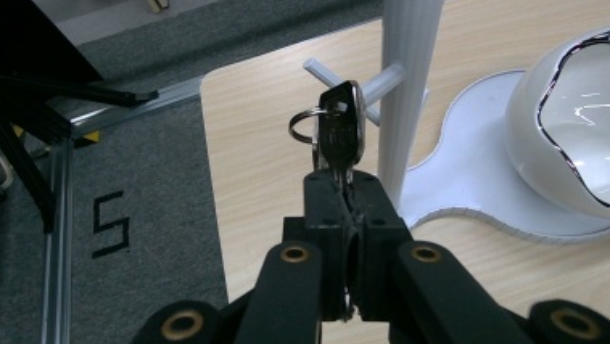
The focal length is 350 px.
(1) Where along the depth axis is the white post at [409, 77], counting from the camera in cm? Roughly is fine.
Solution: 15
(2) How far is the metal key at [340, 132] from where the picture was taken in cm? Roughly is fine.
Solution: 11
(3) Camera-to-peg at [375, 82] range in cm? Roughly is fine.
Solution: 12
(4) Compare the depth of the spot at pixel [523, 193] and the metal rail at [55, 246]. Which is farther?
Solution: metal rail at [55, 246]
